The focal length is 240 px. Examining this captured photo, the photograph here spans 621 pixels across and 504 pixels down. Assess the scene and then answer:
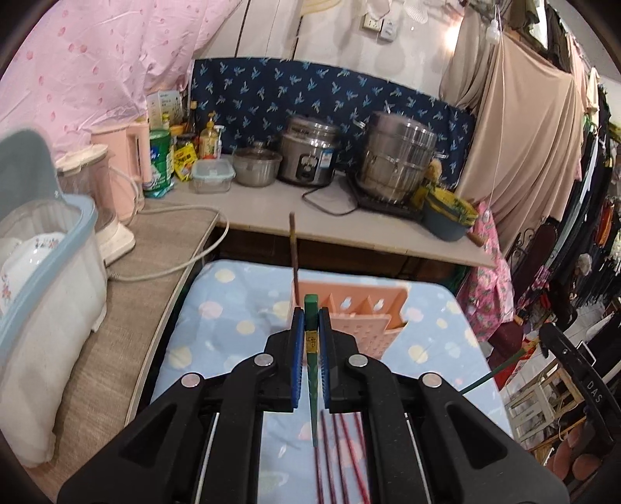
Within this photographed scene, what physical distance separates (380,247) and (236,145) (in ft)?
2.91

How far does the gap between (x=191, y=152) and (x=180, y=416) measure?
3.166ft

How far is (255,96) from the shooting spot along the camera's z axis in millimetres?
917

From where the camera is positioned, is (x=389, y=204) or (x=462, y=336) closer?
(x=462, y=336)

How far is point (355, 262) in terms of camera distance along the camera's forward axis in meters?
0.86

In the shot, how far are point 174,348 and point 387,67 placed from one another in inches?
55.13

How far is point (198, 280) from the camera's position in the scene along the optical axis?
1.591 feet

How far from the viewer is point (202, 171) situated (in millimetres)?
708

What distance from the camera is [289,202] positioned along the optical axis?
0.79 m

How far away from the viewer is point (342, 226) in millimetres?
730

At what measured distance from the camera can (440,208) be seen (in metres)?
0.78

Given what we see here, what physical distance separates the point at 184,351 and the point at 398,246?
0.65 m

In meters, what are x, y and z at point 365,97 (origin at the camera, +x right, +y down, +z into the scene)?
(0.248, -0.714, 0.919)

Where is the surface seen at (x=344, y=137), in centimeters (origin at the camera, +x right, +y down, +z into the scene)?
(15.7, -55.3, 105.5)

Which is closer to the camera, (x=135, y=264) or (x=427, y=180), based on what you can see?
(x=135, y=264)

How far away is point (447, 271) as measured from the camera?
94.6 cm

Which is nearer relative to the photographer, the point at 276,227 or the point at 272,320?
the point at 272,320

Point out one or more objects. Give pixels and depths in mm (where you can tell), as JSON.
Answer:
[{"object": "pink utensil holder", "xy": [361, 314]}, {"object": "kitchen counter", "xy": [271, 209], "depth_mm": 723}, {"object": "green chopstick", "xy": [312, 372]}, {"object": "blue dotted cloth", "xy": [217, 310], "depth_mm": 432}]
